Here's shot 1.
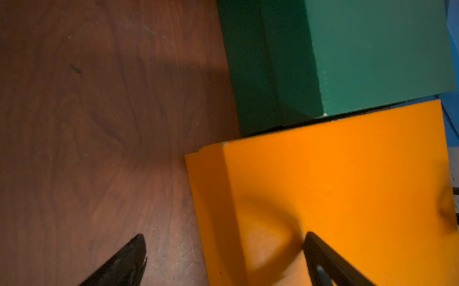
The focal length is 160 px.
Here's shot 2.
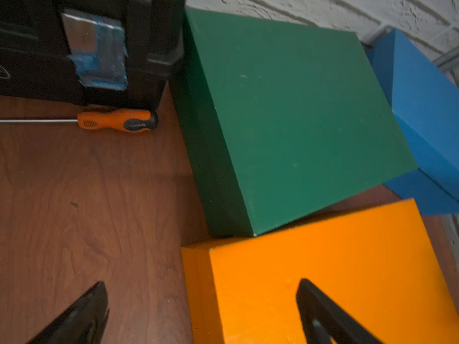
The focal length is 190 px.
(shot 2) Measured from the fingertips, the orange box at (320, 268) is 17 cm away.
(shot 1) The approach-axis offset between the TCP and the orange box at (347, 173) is 3 cm.
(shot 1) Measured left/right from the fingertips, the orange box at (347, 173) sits 9 cm to the right.
